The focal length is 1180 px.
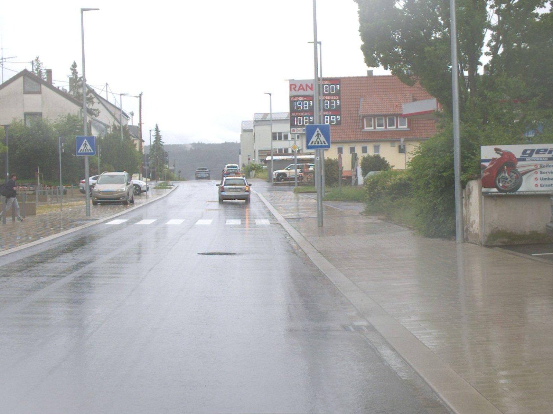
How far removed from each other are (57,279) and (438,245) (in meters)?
24.3

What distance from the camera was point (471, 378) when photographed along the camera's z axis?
9.11m

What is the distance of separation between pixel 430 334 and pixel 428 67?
90.3 feet

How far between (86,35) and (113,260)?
8.67 meters

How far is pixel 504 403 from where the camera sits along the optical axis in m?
8.17

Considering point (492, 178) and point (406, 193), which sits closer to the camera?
point (492, 178)

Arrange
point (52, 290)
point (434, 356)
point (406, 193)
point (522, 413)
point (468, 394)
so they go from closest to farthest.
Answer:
1. point (522, 413)
2. point (468, 394)
3. point (434, 356)
4. point (406, 193)
5. point (52, 290)

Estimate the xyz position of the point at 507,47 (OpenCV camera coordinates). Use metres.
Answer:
(7.31, -5.04, 37.56)

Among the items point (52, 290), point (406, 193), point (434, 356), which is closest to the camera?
point (434, 356)

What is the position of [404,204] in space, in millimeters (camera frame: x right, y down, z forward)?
(4139, -80, 38185)

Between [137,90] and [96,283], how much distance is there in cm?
758

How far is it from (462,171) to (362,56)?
10233 millimetres

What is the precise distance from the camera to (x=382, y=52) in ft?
123

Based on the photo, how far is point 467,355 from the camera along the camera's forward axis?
33.5 ft

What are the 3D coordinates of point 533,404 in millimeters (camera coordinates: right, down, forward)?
(1719, 1318, 7946)

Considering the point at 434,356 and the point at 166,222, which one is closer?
the point at 434,356

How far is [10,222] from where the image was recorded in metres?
40.8

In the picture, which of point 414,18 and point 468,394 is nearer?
point 468,394

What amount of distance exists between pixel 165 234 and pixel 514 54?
1571cm

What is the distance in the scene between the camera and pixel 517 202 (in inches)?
945

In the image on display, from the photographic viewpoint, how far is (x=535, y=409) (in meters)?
7.79

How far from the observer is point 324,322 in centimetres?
3602

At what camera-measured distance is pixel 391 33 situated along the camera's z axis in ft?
123
